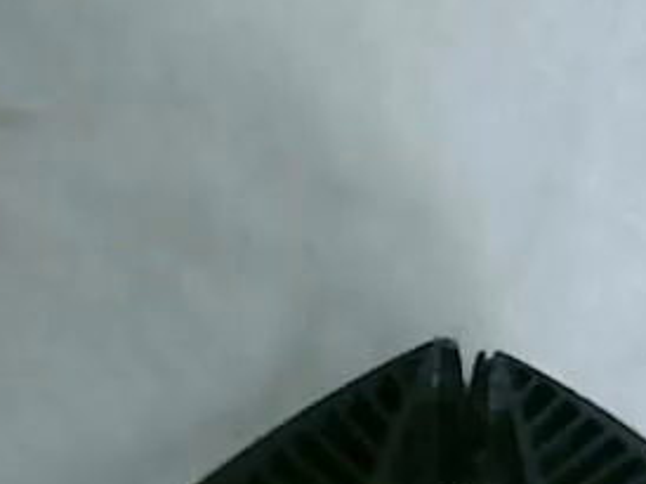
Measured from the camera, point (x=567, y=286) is 13 cm away.
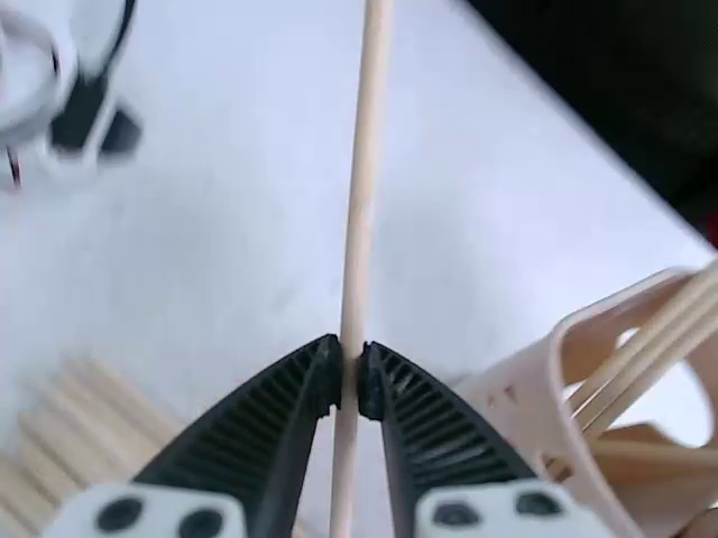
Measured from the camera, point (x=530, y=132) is 39 cm away.
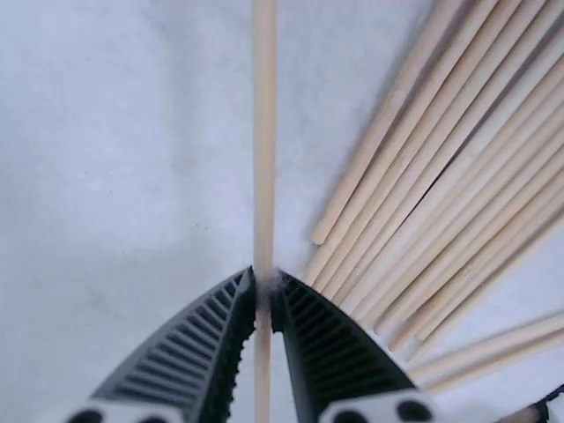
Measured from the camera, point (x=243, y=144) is 14 cm away.
